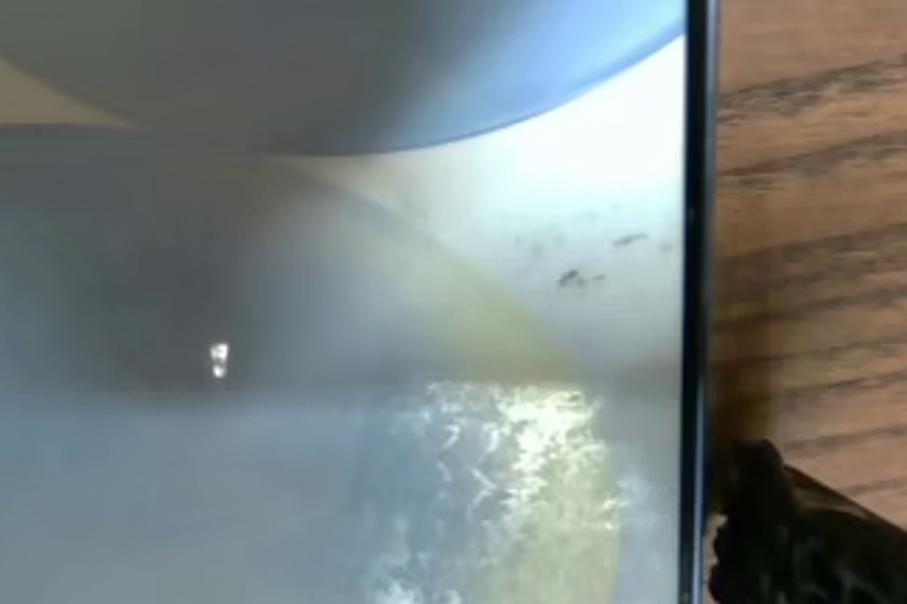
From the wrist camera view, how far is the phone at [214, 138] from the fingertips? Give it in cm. 4.3 cm.
